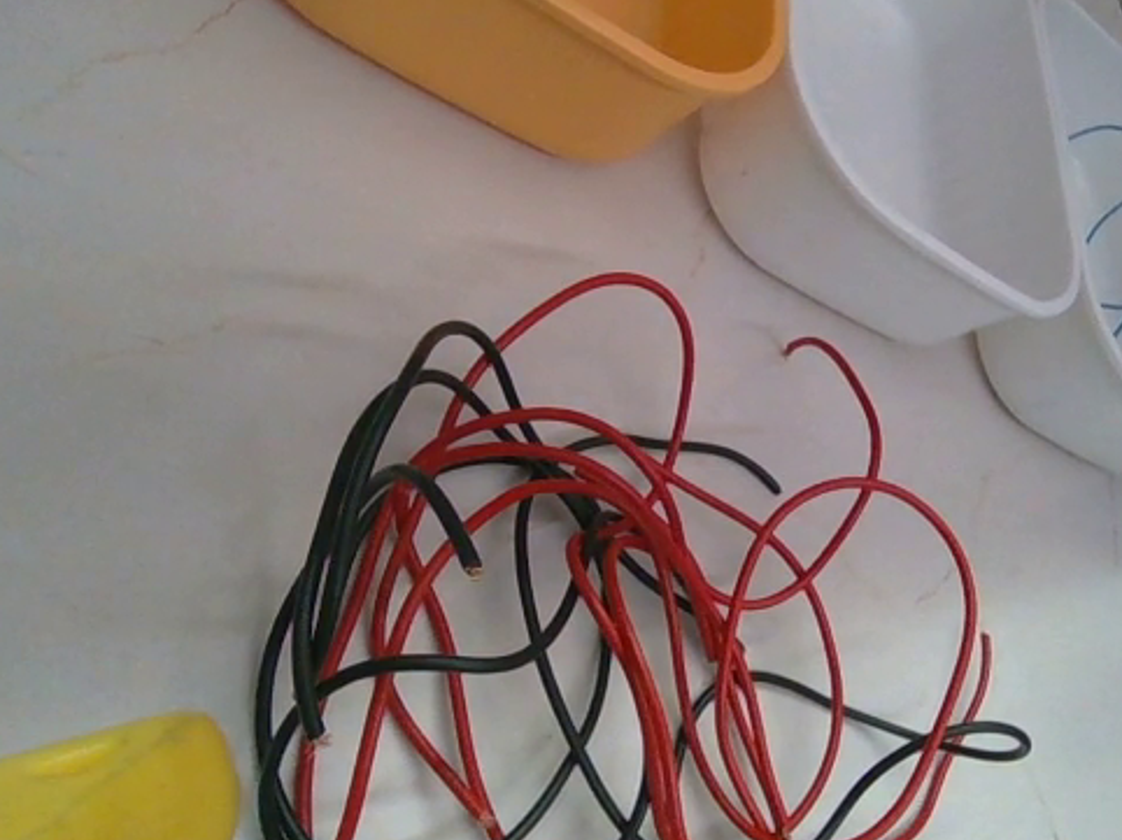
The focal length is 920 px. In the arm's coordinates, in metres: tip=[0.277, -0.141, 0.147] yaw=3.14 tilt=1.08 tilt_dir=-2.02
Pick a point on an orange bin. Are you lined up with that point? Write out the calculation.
Orange bin: at (664, 24)
Going straight down, the gripper lands at: (296, 819)
Error right in the image ≈ 0.084 m
Error up in the image ≈ 0.275 m
Image right, in the arm's axes = (cos(yaw), sin(yaw)) = (cos(3.14), sin(3.14)) = (-1.000, 0.002)
Image up, in the arm's axes = (-sin(yaw), cos(yaw)) = (-0.002, -1.000)
Move = error right × image right + error up × image up = 0.084 × (-1.000, 0.002) + 0.275 × (-0.002, -1.000) = (-0.085, -0.275) m
Goal = tip + move = (0.277, -0.141) + (-0.085, -0.275) = (0.192, -0.416) m
Length of the move = √((-0.085)² + (-0.275)²) = 0.288 m
Lined up (within 0.02 m)? 0.288 ≥ 0.02, so no
